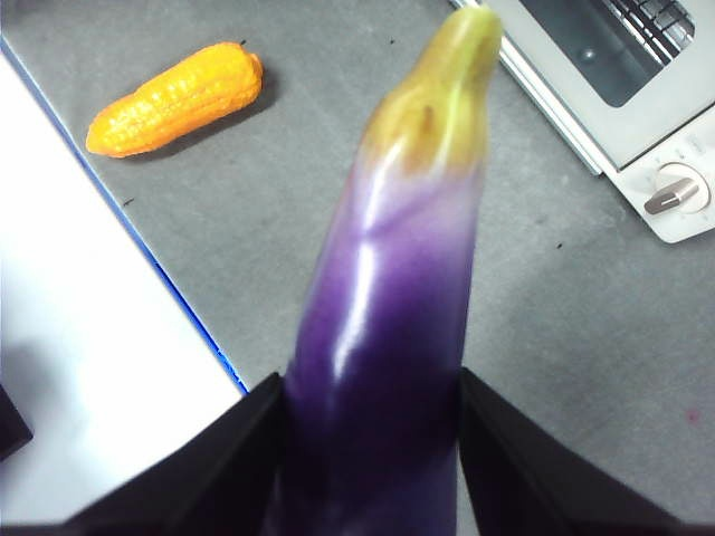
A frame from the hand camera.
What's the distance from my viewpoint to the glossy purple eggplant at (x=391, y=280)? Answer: 9.8 centimetres
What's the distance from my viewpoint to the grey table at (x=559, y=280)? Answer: 39.1 centimetres
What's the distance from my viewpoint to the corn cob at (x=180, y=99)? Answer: 35.9 centimetres
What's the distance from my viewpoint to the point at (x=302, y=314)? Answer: 10.9 centimetres
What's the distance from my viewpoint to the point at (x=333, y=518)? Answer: 10.1 centimetres
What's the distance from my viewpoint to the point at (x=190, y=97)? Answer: 36.0 centimetres
